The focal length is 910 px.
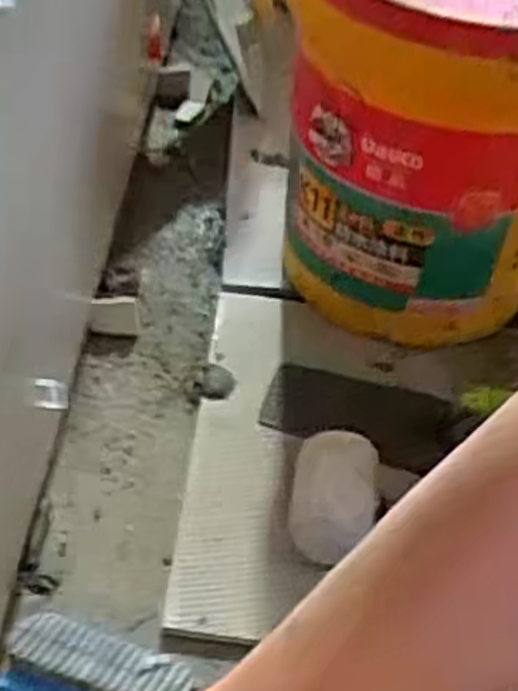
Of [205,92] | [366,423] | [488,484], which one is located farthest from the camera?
[205,92]

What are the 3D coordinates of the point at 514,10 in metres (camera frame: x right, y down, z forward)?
(0.205, -0.268, 0.753)

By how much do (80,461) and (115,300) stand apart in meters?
0.192

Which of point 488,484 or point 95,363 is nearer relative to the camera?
point 488,484

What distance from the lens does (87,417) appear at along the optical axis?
2.756 ft

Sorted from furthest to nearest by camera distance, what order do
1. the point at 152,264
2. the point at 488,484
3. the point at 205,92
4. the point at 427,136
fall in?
1. the point at 205,92
2. the point at 152,264
3. the point at 427,136
4. the point at 488,484

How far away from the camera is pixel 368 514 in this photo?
707 mm

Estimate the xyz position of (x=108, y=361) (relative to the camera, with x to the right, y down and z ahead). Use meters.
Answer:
(-0.148, 0.016, 0.896)

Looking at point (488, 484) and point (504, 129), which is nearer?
point (488, 484)

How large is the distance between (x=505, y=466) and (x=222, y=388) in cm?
57.1

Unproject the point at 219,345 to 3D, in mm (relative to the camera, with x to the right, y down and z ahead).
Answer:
(-39, 1, 906)

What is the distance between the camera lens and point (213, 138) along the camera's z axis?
121.6 cm

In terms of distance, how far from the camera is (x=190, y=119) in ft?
3.967

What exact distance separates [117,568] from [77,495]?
0.259 feet

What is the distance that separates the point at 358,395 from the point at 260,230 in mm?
259

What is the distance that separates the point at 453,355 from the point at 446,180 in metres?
0.232

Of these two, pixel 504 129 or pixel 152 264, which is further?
pixel 152 264

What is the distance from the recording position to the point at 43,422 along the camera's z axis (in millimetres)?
741

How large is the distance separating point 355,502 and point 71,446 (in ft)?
0.874

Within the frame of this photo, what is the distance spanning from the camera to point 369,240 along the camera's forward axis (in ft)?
2.784

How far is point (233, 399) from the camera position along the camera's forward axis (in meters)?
0.860

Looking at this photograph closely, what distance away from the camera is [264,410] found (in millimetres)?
858

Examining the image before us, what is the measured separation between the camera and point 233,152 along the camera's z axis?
1.245 meters
